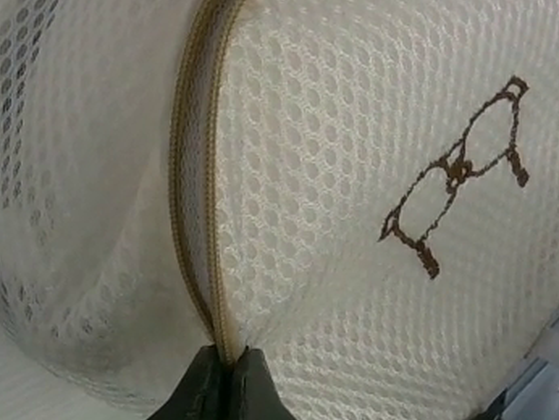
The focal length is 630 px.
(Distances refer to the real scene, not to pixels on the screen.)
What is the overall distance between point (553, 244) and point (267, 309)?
0.353 ft

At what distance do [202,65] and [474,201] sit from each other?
8.9 cm

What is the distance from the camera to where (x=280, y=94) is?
0.125 m

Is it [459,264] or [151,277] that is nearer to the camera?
[151,277]

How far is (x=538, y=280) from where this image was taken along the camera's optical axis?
197mm

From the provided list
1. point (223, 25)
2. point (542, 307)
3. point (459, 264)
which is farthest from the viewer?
point (542, 307)

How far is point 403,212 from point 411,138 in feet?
0.064

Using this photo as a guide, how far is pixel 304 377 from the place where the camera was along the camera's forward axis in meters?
0.152

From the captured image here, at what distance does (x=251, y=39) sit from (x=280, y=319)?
6.0 cm

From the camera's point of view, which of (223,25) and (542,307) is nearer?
(223,25)

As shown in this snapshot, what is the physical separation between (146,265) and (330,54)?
5.8cm

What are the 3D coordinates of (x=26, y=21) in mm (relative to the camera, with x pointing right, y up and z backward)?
(-59, 44, -148)

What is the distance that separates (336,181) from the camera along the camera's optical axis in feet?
0.449

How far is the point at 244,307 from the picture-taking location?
130mm

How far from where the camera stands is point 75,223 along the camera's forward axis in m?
0.140

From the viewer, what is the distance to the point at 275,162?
5.03 inches

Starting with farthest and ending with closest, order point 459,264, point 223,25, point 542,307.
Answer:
point 542,307 → point 459,264 → point 223,25

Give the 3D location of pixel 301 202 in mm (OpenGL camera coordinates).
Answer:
(5, 1, -132)

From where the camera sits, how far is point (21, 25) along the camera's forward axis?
0.149 metres

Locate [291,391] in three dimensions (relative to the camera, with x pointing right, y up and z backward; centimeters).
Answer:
(0.3, -4.4, -15.1)

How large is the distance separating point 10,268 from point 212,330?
2.17 inches

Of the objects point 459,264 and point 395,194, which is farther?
point 459,264

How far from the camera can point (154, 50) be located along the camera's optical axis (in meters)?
0.132
